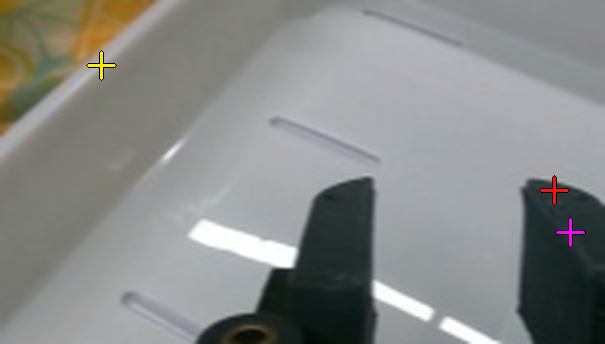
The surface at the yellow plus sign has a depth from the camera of 161 mm.
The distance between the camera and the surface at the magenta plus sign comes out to 81 mm.
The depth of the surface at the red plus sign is 94 mm.
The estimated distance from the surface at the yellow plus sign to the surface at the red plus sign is 110 mm.
